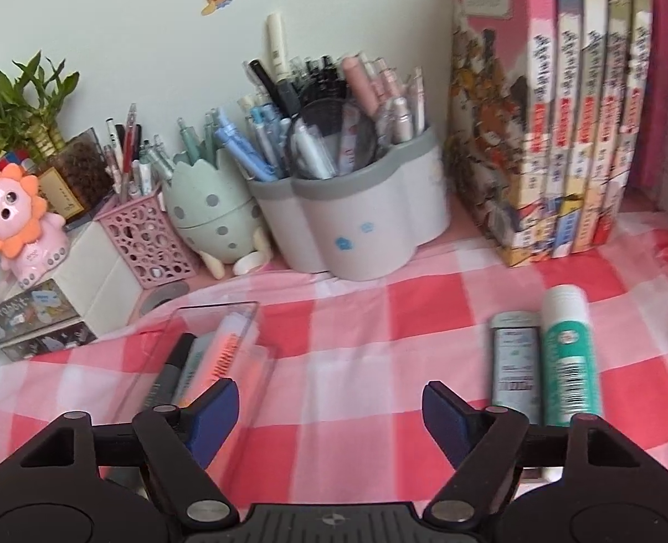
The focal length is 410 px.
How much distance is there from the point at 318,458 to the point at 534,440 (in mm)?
156

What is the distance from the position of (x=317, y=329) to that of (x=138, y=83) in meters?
0.29

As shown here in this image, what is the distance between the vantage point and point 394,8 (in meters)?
0.31

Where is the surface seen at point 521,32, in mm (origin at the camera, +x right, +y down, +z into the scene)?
(108, -140, 193)

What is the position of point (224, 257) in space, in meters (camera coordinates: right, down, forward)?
(-0.099, -0.013, 0.365)

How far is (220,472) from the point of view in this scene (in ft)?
0.68

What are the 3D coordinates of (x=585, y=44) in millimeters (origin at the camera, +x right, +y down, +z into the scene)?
(147, -136, 183)

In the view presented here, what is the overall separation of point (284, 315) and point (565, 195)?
219 mm

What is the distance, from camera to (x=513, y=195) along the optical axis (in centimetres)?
25.5

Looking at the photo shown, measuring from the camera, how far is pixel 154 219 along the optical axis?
1.188 feet

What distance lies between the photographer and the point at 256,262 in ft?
1.21

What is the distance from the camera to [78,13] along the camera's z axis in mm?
285

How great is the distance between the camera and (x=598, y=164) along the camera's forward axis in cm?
22.8

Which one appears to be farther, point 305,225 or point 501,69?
point 305,225

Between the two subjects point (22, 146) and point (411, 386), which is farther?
point (22, 146)

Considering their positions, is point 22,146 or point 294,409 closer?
point 294,409

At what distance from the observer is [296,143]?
276 millimetres

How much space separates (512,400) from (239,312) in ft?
0.57

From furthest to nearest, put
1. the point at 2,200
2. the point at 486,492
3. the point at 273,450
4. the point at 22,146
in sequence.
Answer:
the point at 22,146
the point at 2,200
the point at 273,450
the point at 486,492

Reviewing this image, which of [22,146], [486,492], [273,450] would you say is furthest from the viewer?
[22,146]

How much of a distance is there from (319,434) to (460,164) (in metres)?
0.26

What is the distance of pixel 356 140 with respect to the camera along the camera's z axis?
0.27 m

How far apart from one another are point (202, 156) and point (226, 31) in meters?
0.12
